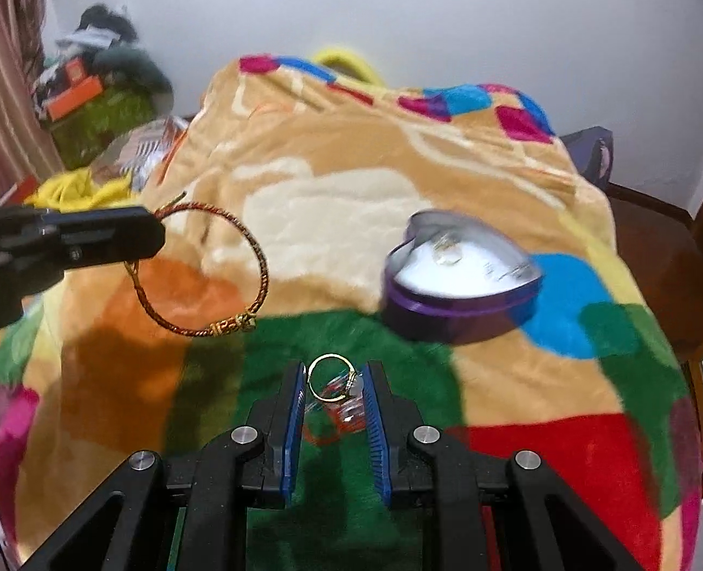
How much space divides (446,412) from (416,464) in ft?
0.299

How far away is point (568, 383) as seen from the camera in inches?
6.15

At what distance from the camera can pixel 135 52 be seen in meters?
1.070

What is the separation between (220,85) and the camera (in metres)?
0.609

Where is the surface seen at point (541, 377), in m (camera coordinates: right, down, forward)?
(0.108, 0.051, 0.162)

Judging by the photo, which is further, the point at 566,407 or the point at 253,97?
the point at 253,97

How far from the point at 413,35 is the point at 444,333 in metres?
1.368

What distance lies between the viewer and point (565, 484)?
0.182ft

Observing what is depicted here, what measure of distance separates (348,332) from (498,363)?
0.090 m

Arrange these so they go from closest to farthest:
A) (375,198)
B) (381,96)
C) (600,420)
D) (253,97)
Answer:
(600,420)
(375,198)
(253,97)
(381,96)

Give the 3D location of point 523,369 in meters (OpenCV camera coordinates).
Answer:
(0.097, 0.047, 0.167)

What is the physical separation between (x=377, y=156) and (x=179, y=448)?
30.6 centimetres

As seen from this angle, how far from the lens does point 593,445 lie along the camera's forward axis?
126 millimetres

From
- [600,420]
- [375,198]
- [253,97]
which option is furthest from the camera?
[253,97]

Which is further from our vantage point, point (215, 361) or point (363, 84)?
point (363, 84)

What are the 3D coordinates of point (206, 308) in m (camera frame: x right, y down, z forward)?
(-0.097, 0.015, 0.209)

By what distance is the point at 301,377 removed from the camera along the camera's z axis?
0.351ft

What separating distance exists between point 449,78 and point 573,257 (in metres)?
1.273

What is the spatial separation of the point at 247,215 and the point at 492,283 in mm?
208

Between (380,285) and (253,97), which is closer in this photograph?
(380,285)

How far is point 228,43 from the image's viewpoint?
1168mm

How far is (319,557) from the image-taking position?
10.5 centimetres

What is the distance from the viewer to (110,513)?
4.4 cm
